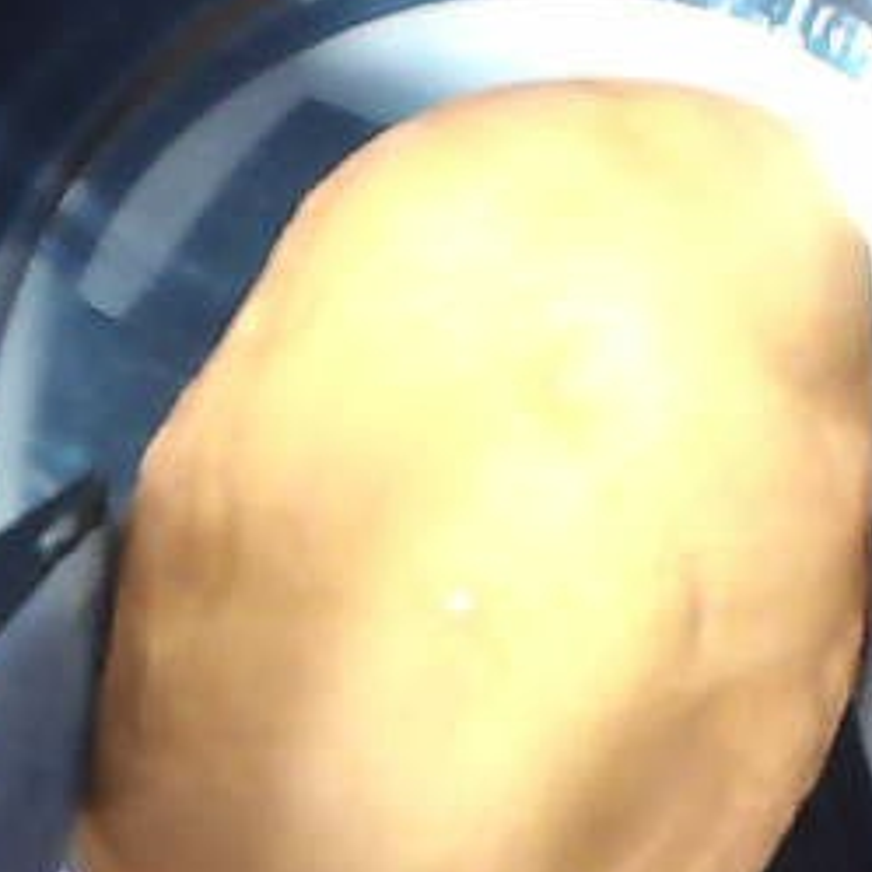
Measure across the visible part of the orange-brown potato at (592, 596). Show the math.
Physical size ≈ 5.7 cm
Opposite edges: (122, 529), (864, 635)
Size in pixels = √((864 - 122)² + (635 - 529)²) = 750 px
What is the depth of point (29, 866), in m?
0.11
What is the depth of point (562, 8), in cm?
19.1
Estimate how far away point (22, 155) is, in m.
0.17
